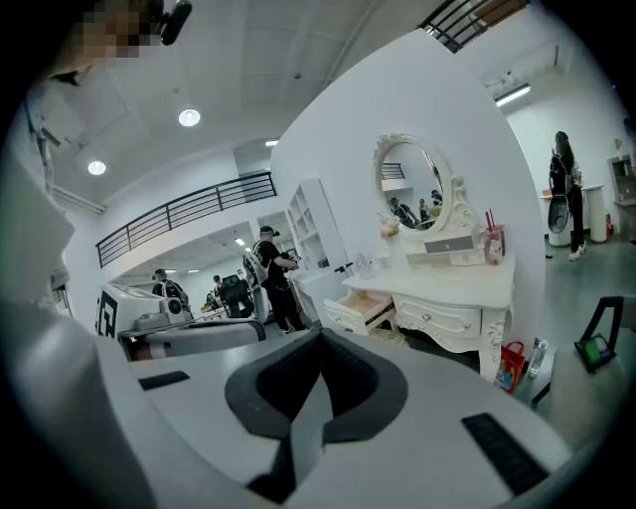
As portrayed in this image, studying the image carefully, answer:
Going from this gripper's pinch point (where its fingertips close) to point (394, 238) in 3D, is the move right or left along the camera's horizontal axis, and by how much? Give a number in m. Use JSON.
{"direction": "right", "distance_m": 0.380}

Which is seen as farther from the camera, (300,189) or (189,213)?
(189,213)

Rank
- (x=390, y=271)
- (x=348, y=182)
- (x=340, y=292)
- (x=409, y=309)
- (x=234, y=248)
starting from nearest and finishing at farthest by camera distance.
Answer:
(x=409, y=309), (x=390, y=271), (x=348, y=182), (x=340, y=292), (x=234, y=248)

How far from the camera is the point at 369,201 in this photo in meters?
1.163

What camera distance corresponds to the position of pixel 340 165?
4.305 feet

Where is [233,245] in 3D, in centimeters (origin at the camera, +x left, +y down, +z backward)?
(269.4, -31.3, -426.7)

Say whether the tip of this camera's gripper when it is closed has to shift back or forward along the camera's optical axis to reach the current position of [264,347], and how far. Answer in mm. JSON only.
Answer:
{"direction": "back", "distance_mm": 31}

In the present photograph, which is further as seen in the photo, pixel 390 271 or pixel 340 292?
pixel 340 292

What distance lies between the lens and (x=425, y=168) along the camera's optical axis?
0.681 meters

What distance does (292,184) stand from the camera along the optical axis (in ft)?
8.835

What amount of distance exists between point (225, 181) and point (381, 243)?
172.72 inches

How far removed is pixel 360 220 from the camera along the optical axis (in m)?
1.351

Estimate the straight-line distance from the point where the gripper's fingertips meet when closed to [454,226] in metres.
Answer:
0.908

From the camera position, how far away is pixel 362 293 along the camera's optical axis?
1011mm

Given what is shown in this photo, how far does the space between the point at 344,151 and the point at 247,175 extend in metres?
3.668

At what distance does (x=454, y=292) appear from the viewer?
16.52 inches

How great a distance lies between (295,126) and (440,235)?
2.356 metres

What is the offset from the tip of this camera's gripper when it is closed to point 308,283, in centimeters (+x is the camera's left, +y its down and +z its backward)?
(12.0, 26.7, -154.0)

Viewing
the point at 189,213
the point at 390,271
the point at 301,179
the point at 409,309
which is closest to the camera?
the point at 409,309

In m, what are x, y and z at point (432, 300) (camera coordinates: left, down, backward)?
(-0.416, 0.168, -0.465)

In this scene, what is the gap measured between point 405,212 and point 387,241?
0.379 m

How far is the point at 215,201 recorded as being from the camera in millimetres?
3446

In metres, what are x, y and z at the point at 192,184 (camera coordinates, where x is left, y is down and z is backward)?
(3.576, -1.984, -3.219)

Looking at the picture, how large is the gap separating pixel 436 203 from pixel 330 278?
1.263m

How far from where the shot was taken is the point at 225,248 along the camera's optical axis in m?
4.187

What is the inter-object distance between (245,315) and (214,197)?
10.592ft
